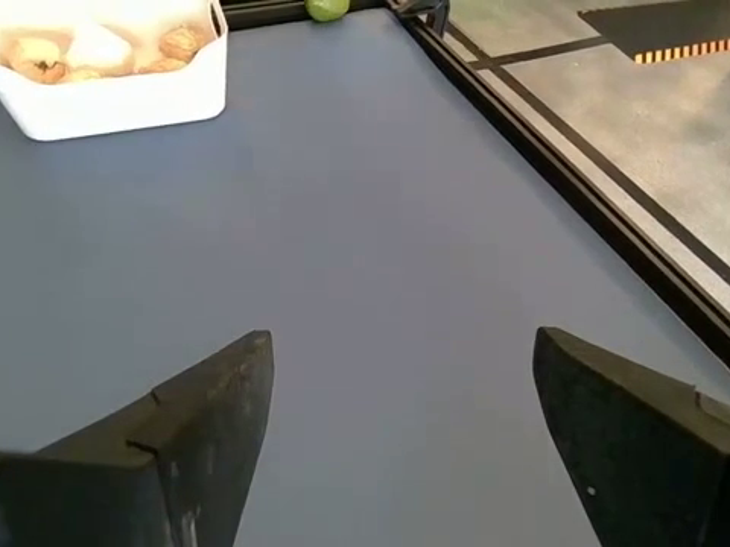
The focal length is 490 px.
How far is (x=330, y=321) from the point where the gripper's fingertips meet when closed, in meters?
0.251

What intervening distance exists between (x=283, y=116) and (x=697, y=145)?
2189mm

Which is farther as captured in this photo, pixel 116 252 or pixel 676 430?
pixel 116 252

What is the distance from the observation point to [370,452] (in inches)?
12.08

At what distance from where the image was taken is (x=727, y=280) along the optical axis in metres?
1.623

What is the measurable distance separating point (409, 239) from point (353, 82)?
22.2 cm

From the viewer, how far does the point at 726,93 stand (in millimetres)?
2351

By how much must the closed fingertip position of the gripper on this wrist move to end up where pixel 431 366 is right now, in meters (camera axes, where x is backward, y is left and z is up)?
(-0.236, -0.038, -0.046)

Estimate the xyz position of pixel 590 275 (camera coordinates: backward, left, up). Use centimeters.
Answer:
(-41.3, -18.6, -0.2)

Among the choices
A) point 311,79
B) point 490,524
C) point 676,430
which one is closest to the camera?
point 676,430

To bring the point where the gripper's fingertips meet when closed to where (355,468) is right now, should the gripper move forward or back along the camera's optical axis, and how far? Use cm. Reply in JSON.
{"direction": "forward", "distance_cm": 19.0}

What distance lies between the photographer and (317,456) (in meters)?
0.301

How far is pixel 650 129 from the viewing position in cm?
209.5

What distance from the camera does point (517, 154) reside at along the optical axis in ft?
1.629

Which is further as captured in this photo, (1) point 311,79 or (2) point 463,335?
(1) point 311,79

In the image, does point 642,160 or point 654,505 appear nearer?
point 654,505

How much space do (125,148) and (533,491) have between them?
1.389ft

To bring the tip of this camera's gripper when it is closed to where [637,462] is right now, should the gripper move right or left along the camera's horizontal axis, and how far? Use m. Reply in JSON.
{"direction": "right", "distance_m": 0.033}

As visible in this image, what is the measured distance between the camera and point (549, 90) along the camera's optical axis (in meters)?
2.181

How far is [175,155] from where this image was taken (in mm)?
438

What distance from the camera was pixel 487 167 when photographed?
1.569 feet

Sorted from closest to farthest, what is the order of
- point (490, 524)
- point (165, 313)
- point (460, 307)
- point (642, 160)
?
point (490, 524), point (165, 313), point (460, 307), point (642, 160)

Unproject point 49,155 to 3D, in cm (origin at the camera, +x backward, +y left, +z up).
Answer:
(-42.0, 27.4, 10.2)

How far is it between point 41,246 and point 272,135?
21.8cm

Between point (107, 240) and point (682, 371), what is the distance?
0.444 meters

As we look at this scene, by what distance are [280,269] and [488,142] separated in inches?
10.28

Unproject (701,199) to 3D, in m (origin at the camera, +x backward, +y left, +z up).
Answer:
(-1.856, -1.250, 0.274)
